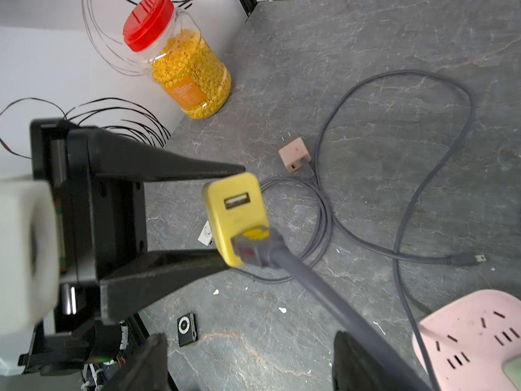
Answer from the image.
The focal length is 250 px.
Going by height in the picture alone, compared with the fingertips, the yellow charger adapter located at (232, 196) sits higher.
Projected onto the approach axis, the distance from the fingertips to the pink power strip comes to 8.7 centimeters.
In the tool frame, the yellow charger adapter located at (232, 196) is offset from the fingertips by 1.0 centimeters to the left, 3.7 centimeters up and 4.4 centimeters forward.
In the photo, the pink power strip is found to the right of the gripper.
